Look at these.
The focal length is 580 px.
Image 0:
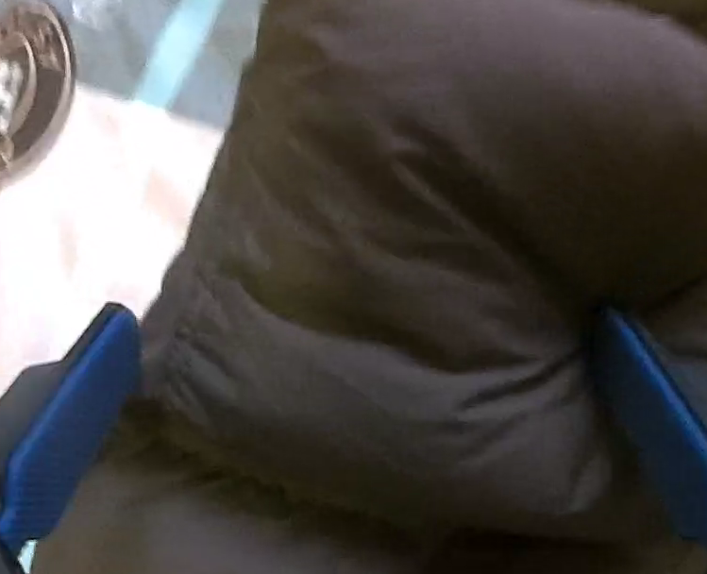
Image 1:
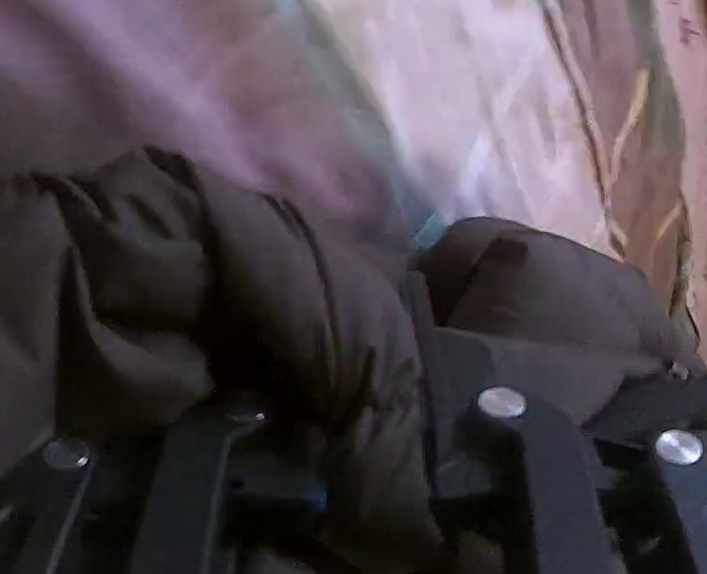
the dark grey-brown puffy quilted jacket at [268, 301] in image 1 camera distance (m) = 0.088
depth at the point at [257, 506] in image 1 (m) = 0.074
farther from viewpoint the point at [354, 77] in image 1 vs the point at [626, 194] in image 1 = point at [626, 194] in image 1
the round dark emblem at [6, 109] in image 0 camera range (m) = 0.192
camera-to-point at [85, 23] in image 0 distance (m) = 0.188
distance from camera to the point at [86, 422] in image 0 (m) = 0.098
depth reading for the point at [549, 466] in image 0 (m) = 0.110
